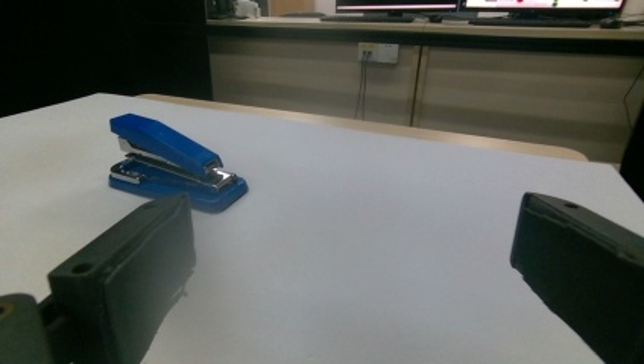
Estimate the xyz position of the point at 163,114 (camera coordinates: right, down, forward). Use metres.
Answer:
(-0.245, -0.104, 0.509)

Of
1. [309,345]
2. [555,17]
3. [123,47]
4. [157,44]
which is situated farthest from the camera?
[555,17]

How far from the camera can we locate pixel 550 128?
4.356ft

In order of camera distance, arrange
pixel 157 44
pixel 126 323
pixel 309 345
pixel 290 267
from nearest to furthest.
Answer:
pixel 126 323 < pixel 309 345 < pixel 290 267 < pixel 157 44

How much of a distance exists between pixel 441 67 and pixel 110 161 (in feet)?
4.41

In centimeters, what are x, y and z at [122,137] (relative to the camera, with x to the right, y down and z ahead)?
(-18.2, -4.0, 30.0)

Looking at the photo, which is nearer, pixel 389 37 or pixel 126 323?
pixel 126 323

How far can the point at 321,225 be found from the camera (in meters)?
0.26

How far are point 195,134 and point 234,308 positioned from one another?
0.987ft

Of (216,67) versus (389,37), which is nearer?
(389,37)

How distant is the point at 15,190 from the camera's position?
30.7cm

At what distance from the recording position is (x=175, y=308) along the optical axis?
18.9cm

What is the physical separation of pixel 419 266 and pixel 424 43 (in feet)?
4.41

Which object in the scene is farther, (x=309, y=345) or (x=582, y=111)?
(x=582, y=111)

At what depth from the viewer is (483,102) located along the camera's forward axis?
1386mm

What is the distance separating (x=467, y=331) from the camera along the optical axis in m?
0.17

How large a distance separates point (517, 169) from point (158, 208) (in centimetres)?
35.3

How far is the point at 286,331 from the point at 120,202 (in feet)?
0.66

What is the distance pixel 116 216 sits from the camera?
269 mm

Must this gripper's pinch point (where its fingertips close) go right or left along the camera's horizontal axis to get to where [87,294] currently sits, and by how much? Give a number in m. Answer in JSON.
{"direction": "left", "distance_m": 0.048}

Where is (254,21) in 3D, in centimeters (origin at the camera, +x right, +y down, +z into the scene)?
(-30.8, -73.4, 151.1)

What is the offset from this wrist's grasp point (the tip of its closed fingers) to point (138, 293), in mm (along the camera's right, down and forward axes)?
(-44, 15, -48)

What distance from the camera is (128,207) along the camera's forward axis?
11.07 inches

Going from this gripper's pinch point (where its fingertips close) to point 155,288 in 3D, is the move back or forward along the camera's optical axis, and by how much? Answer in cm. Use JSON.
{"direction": "back", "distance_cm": 4.3}

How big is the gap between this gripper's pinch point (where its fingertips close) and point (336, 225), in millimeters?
149

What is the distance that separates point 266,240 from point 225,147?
7.44 inches

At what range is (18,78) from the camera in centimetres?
76.6
